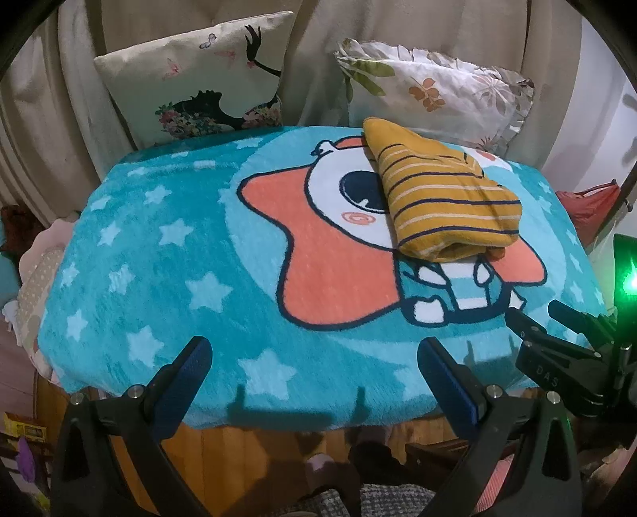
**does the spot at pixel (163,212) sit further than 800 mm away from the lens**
Nope.

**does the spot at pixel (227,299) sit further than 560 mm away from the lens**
Nope.

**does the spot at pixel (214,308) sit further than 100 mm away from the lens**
Yep.

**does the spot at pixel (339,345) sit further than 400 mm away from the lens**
Nope.

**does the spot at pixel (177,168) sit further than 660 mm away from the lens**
Nope.

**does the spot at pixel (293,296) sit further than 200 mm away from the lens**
Yep.

